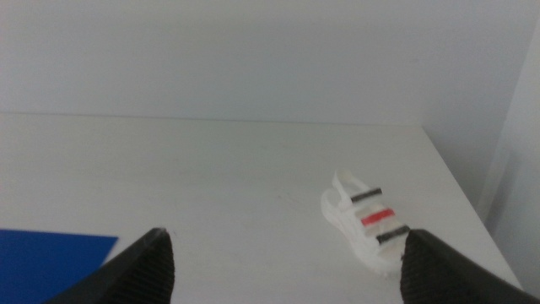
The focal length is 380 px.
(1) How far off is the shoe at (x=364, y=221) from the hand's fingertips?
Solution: around 26.9 cm
